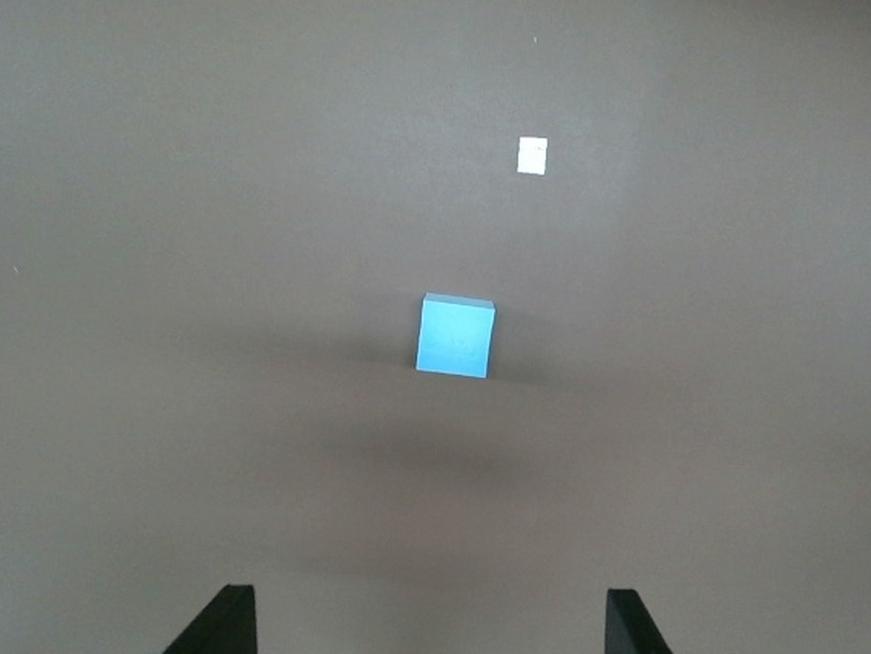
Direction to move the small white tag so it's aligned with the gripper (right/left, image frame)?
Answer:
left
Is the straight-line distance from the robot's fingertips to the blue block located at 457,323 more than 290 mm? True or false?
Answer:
true
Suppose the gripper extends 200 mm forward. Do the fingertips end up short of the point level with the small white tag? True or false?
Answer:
true
